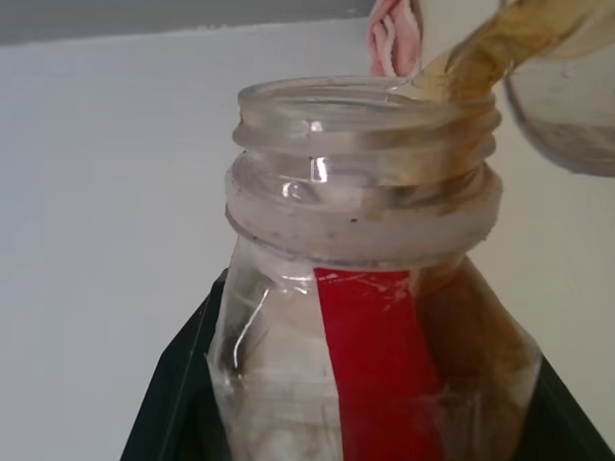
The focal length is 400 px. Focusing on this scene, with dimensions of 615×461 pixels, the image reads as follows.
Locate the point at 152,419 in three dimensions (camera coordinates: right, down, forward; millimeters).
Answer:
(-23, 29, 59)

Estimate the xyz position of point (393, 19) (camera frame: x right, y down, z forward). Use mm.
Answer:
(119, -295, 557)

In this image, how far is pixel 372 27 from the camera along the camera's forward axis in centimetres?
56.5

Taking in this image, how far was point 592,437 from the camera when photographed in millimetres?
61

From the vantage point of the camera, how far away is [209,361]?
6.6 centimetres

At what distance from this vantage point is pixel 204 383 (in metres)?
0.06

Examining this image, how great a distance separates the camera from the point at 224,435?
6.2cm

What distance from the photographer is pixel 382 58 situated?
562 mm

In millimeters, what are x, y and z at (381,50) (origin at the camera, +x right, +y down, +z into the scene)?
(104, -252, 560)

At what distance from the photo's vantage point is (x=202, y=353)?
0.07m

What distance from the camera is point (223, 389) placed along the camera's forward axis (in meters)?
0.06

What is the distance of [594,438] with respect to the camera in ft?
0.20
